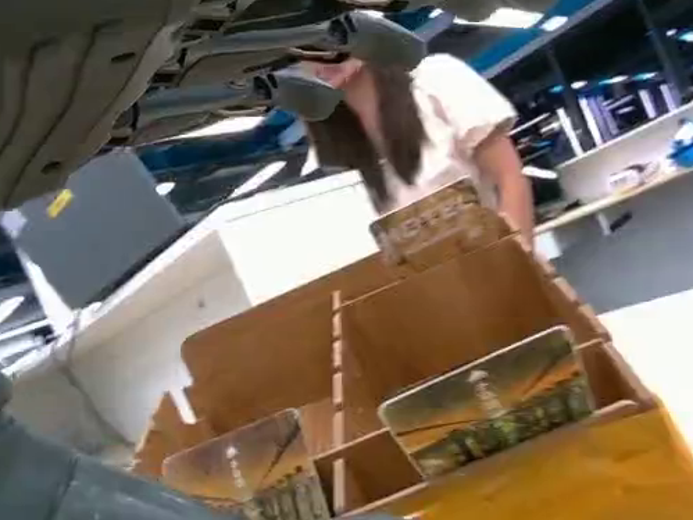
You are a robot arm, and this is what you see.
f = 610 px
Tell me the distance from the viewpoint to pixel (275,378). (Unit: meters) I'd estimate 0.333 m.
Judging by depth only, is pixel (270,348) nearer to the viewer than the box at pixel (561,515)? no
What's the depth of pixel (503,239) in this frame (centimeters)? Roughly 28.0 cm.
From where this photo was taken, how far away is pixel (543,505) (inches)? Around 6.3 in.
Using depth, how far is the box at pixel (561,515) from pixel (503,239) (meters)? Straight line: 0.145 m.
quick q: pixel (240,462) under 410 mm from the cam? yes
